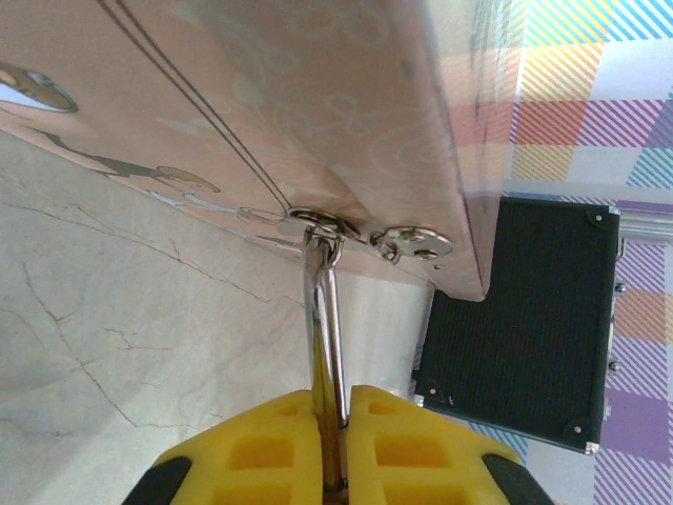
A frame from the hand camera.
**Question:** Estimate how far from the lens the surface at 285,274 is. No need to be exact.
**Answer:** 192 mm

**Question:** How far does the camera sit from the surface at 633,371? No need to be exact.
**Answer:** 620 mm

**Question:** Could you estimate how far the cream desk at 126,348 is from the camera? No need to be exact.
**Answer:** 114 mm

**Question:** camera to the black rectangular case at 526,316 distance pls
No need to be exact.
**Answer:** 504 mm

